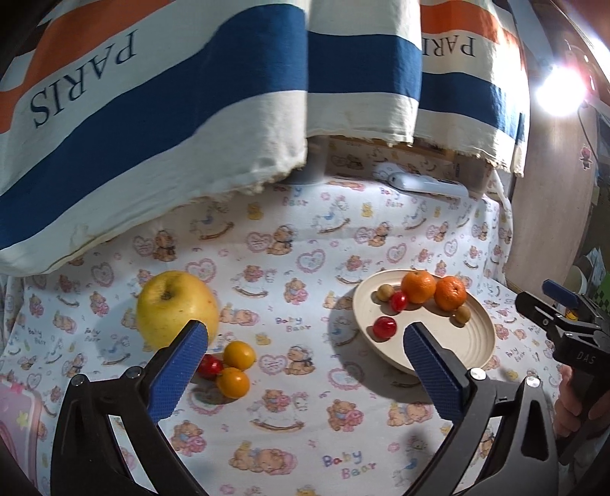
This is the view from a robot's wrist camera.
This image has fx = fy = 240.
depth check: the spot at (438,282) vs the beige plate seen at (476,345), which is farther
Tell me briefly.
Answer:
The spot at (438,282), by depth.
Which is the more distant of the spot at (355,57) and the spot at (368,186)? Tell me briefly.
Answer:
The spot at (368,186), I'd say.
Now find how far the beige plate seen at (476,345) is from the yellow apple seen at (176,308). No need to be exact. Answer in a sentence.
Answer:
It comes to 0.33 metres.
